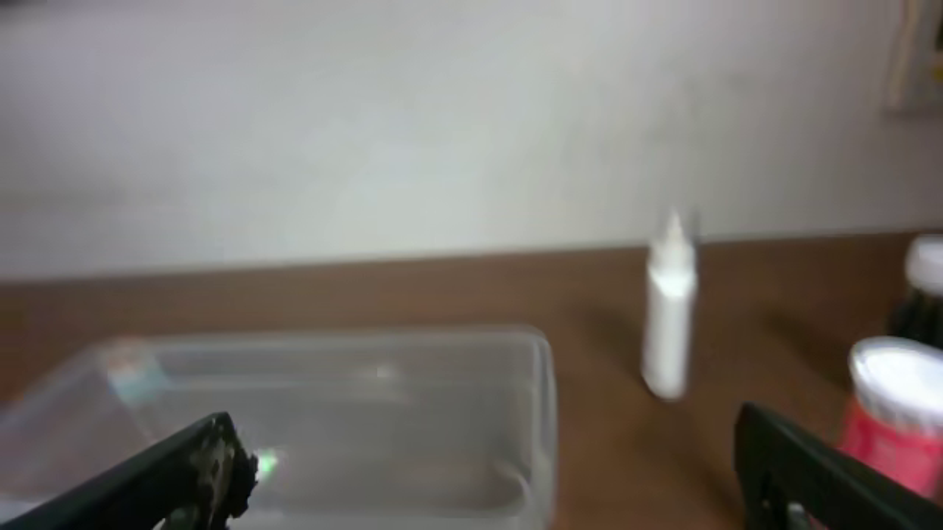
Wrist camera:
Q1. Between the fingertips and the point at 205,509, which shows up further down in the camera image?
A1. the point at 205,509

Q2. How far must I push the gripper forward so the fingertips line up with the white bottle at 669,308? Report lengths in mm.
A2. 212 mm

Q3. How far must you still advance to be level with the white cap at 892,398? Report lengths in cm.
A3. 5.3 cm

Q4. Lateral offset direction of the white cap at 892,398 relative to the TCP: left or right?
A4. right

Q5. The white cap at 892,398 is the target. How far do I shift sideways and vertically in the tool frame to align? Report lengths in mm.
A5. 140 mm right, then 35 mm down

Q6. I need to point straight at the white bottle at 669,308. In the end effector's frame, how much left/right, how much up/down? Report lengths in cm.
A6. 13.6 cm right, then 9.1 cm down

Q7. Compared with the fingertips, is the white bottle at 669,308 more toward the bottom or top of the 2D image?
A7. top

